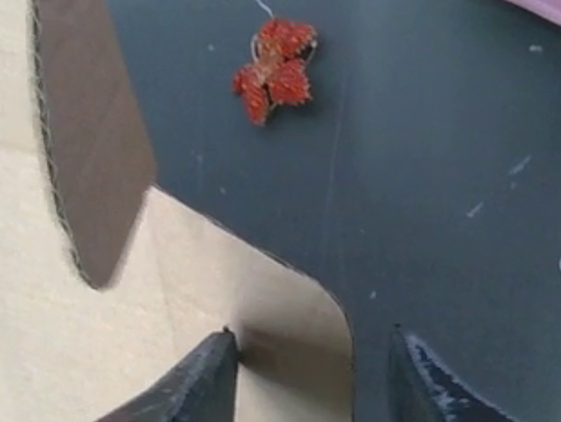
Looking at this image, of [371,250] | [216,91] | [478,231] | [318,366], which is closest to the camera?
[318,366]

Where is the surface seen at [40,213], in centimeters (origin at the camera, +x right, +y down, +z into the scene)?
(-5.7, 0.1, 17.6)

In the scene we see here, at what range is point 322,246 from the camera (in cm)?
29.2

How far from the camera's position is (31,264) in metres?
0.19

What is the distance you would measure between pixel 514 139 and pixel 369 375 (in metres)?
0.11

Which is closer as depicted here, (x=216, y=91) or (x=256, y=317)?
(x=256, y=317)

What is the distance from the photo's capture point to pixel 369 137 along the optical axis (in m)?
0.28

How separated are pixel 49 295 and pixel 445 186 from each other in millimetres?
147

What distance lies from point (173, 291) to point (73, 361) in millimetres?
53

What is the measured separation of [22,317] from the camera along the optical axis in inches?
7.90

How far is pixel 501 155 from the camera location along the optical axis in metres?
0.25

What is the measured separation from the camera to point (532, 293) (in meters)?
0.24

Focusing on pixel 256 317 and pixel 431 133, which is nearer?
pixel 256 317

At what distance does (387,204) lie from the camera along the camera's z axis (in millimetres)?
277

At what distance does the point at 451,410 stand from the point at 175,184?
0.25 meters

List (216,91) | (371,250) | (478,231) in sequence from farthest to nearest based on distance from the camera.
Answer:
1. (216,91)
2. (371,250)
3. (478,231)

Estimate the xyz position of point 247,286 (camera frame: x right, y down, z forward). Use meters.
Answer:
(-0.006, 0.015, 0.145)

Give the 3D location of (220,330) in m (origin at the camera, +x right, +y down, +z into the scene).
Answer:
(-0.013, 0.026, 0.154)

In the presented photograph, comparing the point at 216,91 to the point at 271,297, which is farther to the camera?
the point at 216,91

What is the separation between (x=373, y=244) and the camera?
0.916 feet

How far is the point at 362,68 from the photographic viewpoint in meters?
0.29

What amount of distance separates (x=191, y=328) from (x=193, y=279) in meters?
0.01
